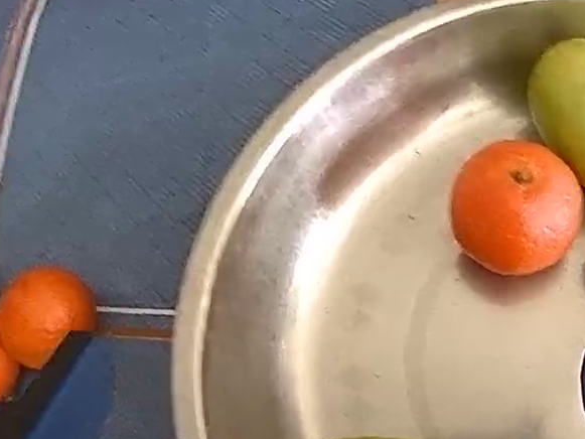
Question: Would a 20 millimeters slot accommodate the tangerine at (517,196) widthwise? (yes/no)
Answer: No

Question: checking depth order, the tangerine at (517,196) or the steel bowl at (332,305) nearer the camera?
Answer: That would be the tangerine.

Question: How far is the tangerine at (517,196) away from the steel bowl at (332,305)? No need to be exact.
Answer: That's roughly 3 inches.

